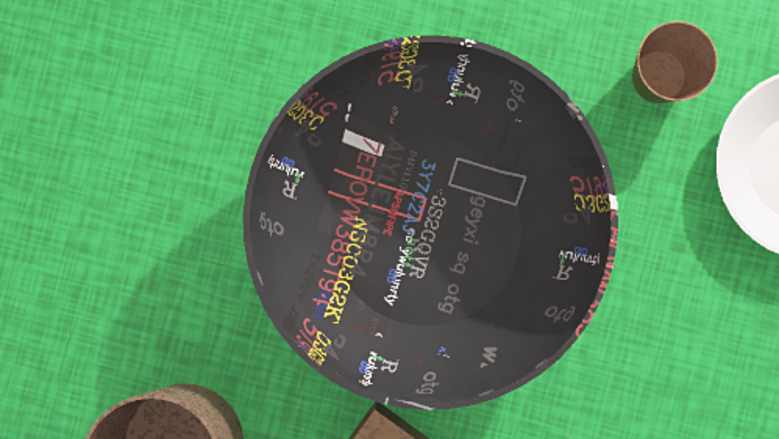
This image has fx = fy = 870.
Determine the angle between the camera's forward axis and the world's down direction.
6°
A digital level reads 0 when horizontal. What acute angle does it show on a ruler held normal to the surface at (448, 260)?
90°
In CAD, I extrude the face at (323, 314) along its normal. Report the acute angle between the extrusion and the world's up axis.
44°
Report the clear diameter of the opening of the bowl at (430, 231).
9.6 inches
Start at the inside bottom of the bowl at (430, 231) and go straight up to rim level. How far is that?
2.8 inches
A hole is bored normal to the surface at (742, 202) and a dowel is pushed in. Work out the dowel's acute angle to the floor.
58°
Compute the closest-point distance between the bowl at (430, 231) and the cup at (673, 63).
2.5 inches
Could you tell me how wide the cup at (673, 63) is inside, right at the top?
2.2 inches
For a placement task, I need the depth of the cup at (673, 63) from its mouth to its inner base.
1.7 inches
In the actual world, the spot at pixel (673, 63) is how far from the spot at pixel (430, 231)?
8.9 inches
